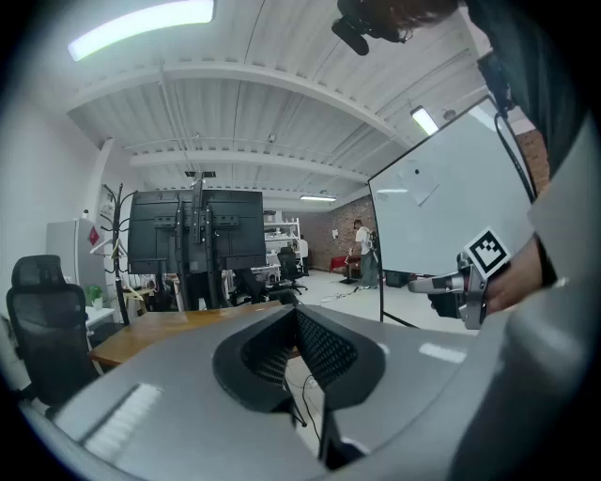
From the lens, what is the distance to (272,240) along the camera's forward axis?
3.697 metres

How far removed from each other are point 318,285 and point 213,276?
306.3cm

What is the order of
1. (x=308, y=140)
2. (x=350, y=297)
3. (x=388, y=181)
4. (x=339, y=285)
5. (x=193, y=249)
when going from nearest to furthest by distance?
1. (x=193, y=249)
2. (x=388, y=181)
3. (x=308, y=140)
4. (x=350, y=297)
5. (x=339, y=285)

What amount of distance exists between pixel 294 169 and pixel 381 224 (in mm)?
2066

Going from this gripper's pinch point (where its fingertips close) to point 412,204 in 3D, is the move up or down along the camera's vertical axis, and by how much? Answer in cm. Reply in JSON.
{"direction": "up", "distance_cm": 28.2}

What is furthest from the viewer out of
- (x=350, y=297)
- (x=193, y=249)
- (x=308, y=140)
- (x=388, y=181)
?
(x=350, y=297)

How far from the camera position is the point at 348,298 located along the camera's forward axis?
2.385 metres

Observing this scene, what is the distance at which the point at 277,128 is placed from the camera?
169.6cm

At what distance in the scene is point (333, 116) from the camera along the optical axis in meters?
1.521

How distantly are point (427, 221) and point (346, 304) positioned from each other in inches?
73.43

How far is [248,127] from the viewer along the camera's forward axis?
1597 mm

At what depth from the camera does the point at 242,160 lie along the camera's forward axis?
2.065 metres

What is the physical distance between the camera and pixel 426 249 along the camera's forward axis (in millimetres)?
716

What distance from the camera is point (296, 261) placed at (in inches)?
135.81

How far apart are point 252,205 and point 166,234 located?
68.1 cm

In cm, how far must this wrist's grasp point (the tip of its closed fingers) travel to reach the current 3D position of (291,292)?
142.1

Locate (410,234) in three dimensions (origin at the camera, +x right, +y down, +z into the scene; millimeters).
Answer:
(794, -22, 825)

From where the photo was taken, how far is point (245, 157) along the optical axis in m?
2.086

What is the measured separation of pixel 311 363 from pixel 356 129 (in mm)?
2580

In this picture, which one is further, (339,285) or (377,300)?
(339,285)

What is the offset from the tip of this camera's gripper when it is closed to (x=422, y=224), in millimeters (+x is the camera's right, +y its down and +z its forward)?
(815, -136, 635)

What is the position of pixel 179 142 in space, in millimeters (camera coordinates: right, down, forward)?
(-1726, -1416, 1497)

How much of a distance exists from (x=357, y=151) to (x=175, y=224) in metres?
2.941

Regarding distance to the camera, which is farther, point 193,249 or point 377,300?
point 377,300

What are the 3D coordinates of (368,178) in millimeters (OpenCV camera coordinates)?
(1909, -1577, 3340)

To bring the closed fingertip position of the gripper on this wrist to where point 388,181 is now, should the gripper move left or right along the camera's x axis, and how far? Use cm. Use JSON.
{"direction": "right", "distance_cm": 72.2}

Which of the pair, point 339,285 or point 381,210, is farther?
point 339,285
